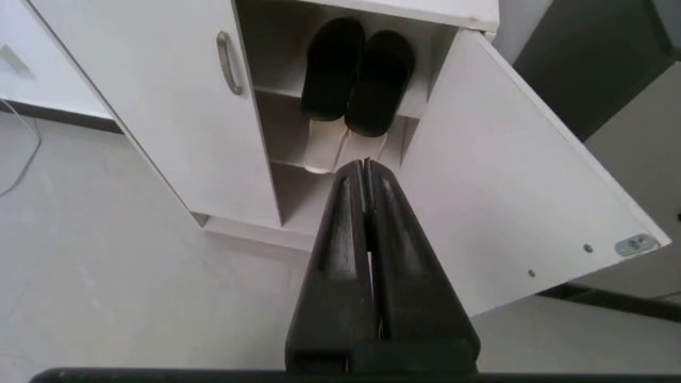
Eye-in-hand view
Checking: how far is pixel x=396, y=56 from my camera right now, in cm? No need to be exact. Pixel x=396, y=56 sits about 62 centimetres away.
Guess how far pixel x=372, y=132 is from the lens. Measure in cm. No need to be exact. Looks like 59 centimetres.
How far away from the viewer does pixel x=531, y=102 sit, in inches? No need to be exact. Roughly 13 inches.
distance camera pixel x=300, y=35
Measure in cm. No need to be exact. The depth is 63 centimetres.
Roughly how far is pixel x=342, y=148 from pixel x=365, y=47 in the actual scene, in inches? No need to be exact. Roughly 10 inches.
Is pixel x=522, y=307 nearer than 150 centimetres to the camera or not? yes
